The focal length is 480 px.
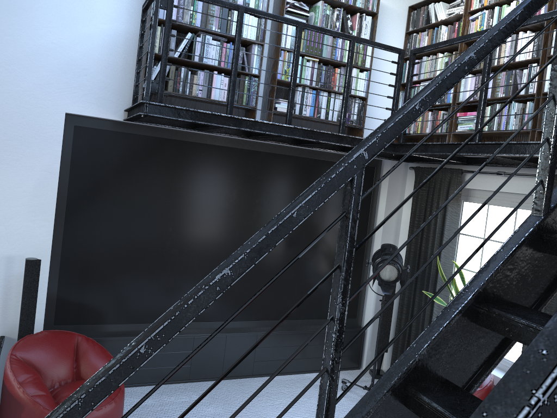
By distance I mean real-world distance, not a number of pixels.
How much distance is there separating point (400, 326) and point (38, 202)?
383cm

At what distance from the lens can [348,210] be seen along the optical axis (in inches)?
36.7

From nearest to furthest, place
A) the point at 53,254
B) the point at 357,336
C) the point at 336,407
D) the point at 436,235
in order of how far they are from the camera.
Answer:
the point at 357,336 < the point at 53,254 < the point at 336,407 < the point at 436,235

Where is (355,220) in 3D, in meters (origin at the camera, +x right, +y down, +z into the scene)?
(0.15, 0.06, 0.94)

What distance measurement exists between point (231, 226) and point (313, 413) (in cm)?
190

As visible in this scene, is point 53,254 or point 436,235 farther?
point 436,235

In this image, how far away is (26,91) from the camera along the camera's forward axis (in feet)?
12.8

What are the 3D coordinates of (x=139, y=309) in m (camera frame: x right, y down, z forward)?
(-1.31, 1.13, 4.53)

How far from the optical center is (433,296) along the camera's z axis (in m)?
1.05

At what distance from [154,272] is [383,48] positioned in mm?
2923

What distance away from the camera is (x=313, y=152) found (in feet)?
16.9

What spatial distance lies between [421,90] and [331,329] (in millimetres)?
523

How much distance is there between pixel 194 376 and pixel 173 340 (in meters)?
0.44

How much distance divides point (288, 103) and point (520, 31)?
2.09m

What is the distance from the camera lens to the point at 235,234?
4.87m

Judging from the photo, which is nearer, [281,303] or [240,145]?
[240,145]

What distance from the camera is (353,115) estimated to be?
490 centimetres

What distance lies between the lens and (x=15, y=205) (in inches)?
155

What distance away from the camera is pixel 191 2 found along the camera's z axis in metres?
4.13

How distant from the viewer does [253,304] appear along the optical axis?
501 centimetres

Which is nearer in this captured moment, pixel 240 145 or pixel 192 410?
pixel 192 410

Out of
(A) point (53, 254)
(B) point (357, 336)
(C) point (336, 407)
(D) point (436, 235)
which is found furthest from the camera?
(D) point (436, 235)

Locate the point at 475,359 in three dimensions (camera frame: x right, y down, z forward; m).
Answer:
(0.46, 0.39, 1.12)
